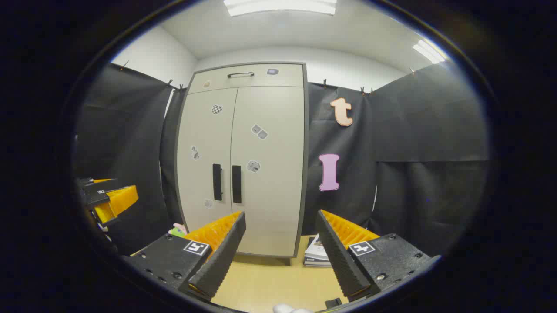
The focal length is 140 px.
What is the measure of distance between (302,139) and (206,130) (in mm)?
360

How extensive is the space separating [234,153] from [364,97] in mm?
1318

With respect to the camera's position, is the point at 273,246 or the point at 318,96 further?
the point at 318,96

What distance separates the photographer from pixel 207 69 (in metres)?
0.463

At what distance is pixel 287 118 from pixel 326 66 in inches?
45.55

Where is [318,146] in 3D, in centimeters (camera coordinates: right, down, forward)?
(29.6, -11.5, 102.3)

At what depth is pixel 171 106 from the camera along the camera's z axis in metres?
0.878

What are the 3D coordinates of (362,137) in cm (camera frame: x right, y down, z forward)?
(71.5, -22.1, 103.7)

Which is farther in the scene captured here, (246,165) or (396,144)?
(396,144)

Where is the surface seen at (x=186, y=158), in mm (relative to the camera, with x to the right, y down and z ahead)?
(-367, -6, 465)

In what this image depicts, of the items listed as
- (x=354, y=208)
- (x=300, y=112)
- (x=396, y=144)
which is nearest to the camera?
(x=300, y=112)

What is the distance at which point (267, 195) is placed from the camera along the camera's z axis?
47.7 cm

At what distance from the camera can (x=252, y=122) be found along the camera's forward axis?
1.547 feet

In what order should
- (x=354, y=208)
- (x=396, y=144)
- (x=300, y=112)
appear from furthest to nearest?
(x=354, y=208)
(x=396, y=144)
(x=300, y=112)

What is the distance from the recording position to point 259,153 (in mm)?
472

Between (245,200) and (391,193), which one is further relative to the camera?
(391,193)

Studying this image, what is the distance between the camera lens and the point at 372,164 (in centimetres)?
102.8

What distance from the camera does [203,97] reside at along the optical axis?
1.517 ft

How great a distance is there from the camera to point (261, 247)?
1.600 ft

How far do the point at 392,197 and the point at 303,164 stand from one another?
970mm

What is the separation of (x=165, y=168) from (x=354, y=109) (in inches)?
69.90

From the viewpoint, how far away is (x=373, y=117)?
102.7 cm

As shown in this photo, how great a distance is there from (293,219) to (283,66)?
71.4 centimetres
